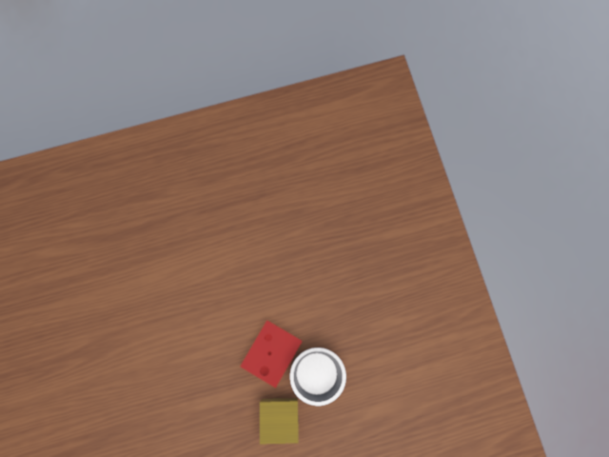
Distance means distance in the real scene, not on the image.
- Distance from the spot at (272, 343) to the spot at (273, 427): 16 centimeters
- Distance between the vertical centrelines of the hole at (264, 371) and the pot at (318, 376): 10 centimeters
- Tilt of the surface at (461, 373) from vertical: 90 degrees
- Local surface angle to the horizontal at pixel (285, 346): 0 degrees
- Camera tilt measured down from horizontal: 79 degrees
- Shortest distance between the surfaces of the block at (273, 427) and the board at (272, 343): 2 centimeters
